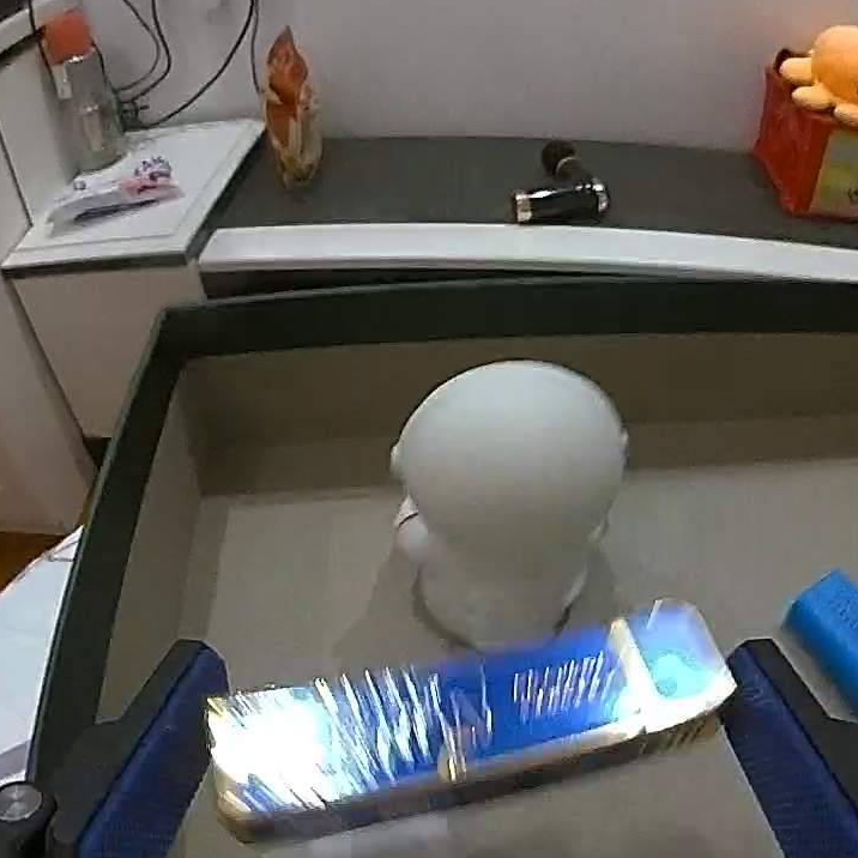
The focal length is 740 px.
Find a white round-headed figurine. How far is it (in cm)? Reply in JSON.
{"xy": [505, 495], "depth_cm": 15.0}
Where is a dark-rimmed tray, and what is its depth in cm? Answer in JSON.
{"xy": [103, 501], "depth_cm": 14.9}
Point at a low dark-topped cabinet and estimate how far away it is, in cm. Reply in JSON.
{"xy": [642, 195], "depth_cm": 96.2}
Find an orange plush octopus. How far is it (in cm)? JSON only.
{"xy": [852, 76], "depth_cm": 79.5}
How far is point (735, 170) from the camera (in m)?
1.032
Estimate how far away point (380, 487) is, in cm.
21.5
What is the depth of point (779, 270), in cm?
84.4
